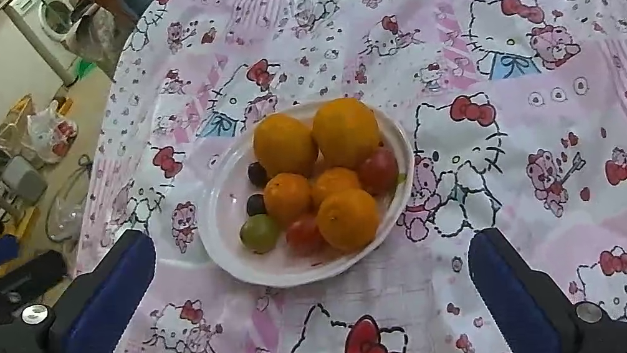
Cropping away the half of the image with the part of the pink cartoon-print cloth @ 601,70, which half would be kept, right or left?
Left.
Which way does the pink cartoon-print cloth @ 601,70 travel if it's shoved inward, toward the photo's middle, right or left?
Left.
